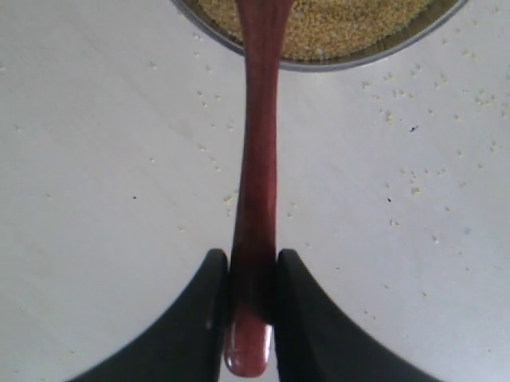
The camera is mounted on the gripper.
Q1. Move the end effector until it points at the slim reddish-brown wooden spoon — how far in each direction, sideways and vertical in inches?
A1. Right: 0.1in, up: 2.9in.

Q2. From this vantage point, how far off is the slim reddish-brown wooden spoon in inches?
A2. 4.1in.

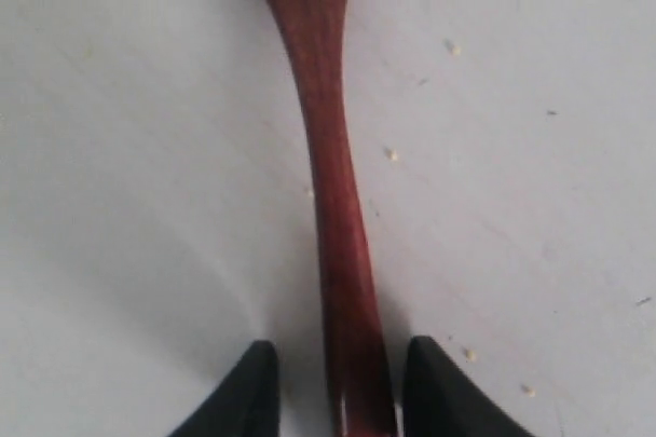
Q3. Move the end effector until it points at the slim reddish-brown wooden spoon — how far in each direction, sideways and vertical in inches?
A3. Left: 0.2in, up: 2.9in.

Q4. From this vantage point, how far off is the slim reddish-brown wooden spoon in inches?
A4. 4.3in.

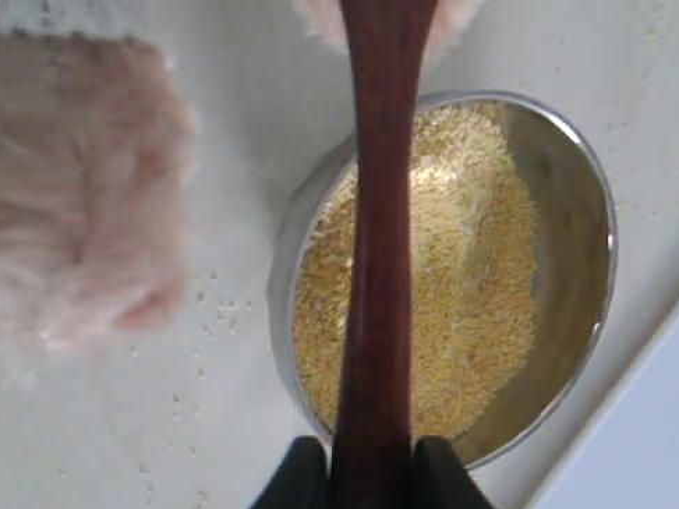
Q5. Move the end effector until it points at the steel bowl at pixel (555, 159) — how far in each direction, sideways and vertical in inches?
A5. Right: 2.7in, up: 1.3in.

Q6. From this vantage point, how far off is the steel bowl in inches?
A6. 9.8in.

